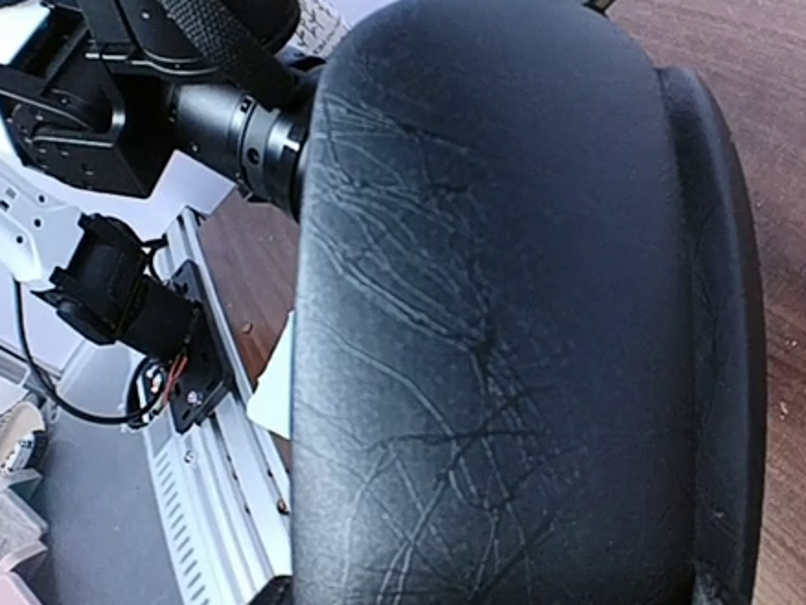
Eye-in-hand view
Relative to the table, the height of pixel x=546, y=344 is 19 centimetres.
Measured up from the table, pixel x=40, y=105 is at 24 centimetres.
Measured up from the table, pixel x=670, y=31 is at 0 centimetres.
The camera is 26 centimetres above the table.
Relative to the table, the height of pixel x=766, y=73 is 0 centimetres.
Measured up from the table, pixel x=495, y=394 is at 20 centimetres.
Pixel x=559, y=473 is 19 centimetres above the table.
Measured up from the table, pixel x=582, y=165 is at 20 centimetres.
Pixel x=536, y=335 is 20 centimetres above the table.
